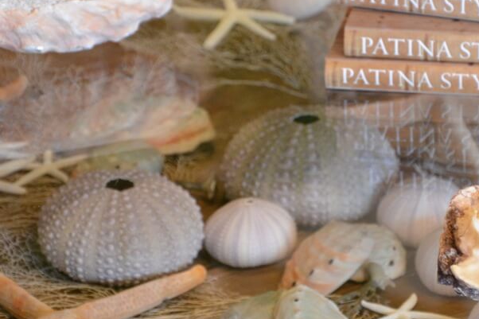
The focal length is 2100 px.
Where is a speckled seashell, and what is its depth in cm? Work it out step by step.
Location: (309, 164)
Edges: (224, 156), (393, 172)
Size in the image = sqrt((393 - 224)^2 + (172 - 156)^2) = 170 px
Actual size ≈ 11.1 cm
Distance = focal length * actual size / size in the image = 2100 * 11.1 / 170 = 137.1 cm
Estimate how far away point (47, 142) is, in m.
1.393
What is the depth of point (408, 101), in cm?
140.9
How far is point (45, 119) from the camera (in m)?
1.418
